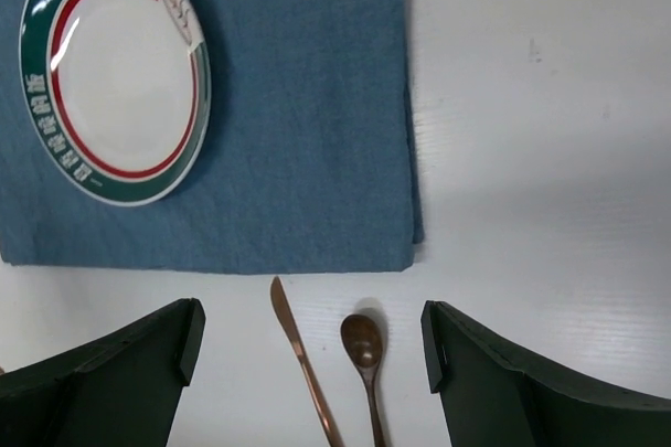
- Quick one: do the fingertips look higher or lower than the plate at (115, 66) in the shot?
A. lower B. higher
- A
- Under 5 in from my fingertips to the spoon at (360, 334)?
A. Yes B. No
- B
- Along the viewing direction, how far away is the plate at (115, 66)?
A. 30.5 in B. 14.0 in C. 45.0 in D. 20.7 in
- B
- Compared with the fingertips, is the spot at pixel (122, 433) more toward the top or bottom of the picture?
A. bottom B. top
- A
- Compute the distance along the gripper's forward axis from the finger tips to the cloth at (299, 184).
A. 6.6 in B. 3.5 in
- A
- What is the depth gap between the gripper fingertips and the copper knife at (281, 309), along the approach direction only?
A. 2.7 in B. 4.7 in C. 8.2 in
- B
